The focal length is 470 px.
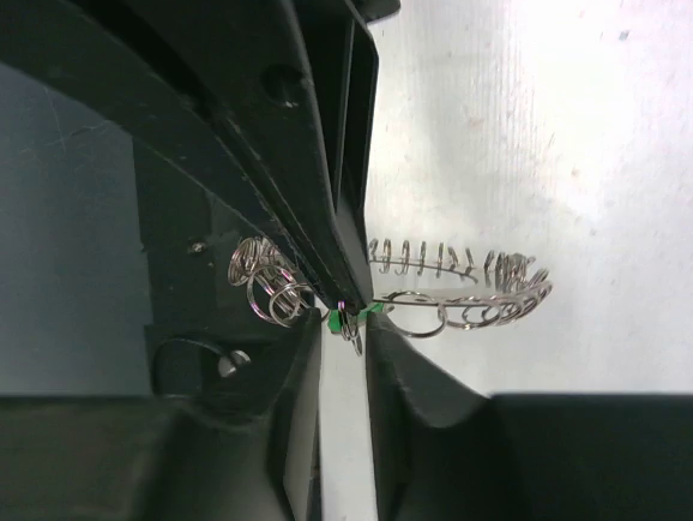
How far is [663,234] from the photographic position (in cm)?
31.8

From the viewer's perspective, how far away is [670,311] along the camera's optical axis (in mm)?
323

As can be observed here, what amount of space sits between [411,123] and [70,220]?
318 mm

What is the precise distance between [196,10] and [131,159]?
1.238 feet

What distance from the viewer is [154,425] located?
3.6 cm

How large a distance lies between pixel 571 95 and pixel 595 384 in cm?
20.7

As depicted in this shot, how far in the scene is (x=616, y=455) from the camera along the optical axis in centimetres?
3.1

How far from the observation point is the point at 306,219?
0.11 meters

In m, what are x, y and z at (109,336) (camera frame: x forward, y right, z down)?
(0.437, -0.219, 0.071)

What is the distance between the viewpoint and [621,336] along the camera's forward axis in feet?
1.09

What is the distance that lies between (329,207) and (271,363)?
0.04 metres

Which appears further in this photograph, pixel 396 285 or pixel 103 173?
pixel 103 173

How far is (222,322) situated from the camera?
1.332ft

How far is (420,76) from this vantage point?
0.34 metres

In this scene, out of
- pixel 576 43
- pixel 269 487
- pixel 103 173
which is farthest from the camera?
pixel 103 173

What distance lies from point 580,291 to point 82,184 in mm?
424

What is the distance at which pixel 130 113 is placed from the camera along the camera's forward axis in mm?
89

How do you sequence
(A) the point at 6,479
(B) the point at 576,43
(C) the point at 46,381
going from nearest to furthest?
1. (A) the point at 6,479
2. (B) the point at 576,43
3. (C) the point at 46,381

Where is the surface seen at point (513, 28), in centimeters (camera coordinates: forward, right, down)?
(32.4, 11.6, -16.1)

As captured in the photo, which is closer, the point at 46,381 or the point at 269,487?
the point at 269,487

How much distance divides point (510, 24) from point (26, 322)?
1.633ft

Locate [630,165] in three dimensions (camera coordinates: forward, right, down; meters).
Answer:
(0.318, 0.194, -0.065)

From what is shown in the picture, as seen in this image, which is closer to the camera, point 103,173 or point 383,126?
point 383,126
